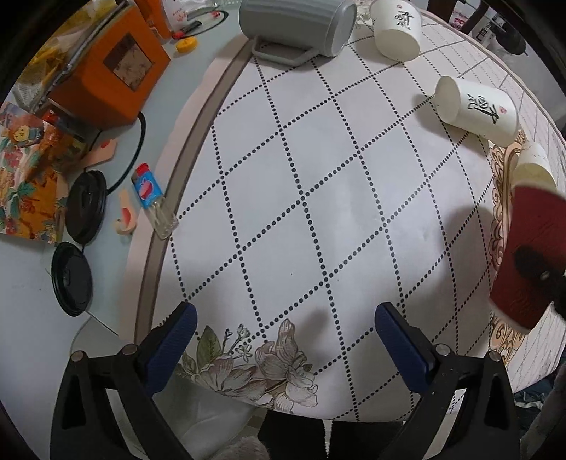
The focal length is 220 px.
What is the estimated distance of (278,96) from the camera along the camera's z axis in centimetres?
17.5

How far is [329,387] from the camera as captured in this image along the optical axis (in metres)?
0.154

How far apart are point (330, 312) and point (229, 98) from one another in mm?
217

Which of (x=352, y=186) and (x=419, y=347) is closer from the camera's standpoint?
(x=419, y=347)

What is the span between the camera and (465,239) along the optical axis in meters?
0.155

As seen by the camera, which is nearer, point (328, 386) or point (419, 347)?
point (419, 347)

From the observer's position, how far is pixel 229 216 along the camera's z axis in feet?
0.557

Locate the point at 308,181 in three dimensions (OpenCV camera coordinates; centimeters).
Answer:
(1.9, -4.6, 16.7)

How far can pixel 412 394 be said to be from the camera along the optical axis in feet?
0.482

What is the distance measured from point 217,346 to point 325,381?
0.318 feet

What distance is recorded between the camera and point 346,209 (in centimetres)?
16.4

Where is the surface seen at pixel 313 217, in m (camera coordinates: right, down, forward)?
(0.022, -0.018, 0.165)

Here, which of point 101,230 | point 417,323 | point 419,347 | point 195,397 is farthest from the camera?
point 195,397

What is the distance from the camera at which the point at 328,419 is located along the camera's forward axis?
151 mm

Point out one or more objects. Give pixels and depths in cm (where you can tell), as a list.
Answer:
- patterned mat [319, 213]: 16.5 cm
- orange box [113, 67]
- grey mug [297, 24]

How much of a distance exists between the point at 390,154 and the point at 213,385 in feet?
0.864

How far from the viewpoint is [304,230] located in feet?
0.541

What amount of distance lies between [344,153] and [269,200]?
0.074 meters
